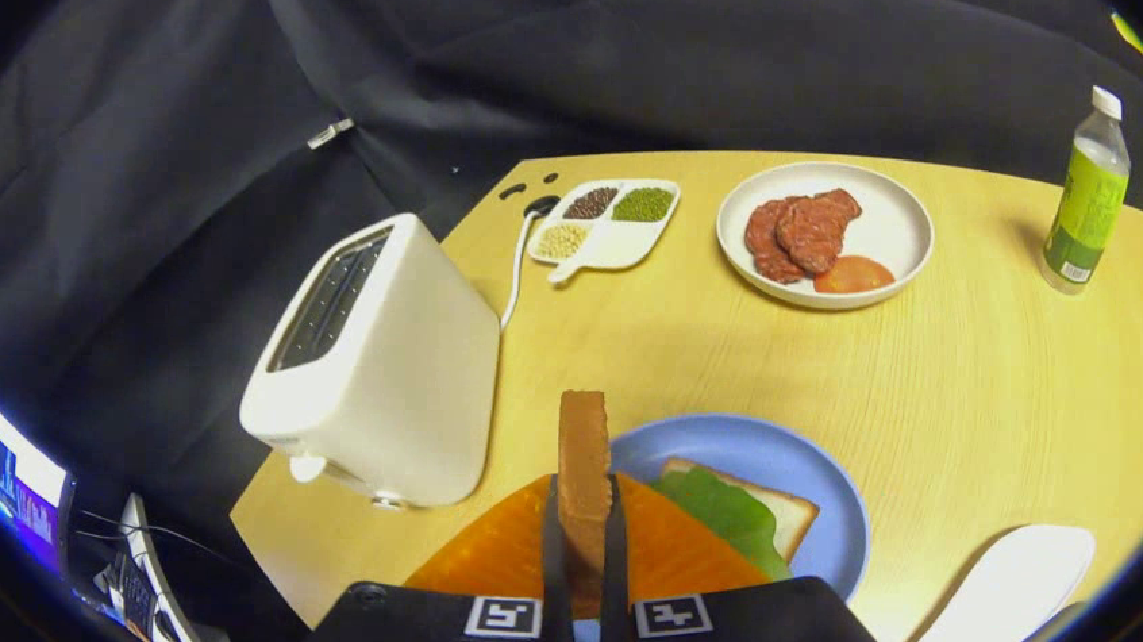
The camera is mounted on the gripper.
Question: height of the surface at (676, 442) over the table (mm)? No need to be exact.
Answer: 21 mm

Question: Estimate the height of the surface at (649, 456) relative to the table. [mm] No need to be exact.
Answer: 19 mm

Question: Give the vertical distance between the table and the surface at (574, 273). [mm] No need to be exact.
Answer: 0 mm

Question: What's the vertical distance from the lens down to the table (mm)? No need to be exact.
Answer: 282 mm

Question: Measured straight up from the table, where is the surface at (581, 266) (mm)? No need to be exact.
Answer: 0 mm

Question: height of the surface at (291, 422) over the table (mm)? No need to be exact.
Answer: 155 mm

